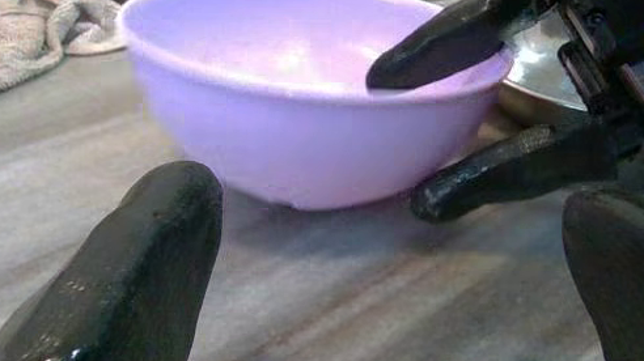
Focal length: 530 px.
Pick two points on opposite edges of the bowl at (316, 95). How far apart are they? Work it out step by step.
Actual span ≈ 11.3 cm
Edge pixels: (134, 70), (480, 119)
Span in pixels = √((480 - 134)² + (119 - 70)²) = 349 px
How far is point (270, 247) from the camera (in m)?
0.189
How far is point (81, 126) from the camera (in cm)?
26.8
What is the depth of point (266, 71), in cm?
25.8
